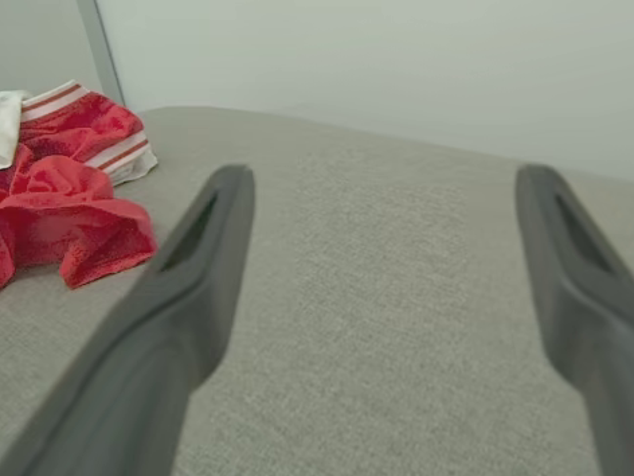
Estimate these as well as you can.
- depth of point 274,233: 16.4 in
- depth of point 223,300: 3.6 in
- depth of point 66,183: 17.4 in
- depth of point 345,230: 16.1 in
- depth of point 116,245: 16.1 in
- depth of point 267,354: 12.7 in
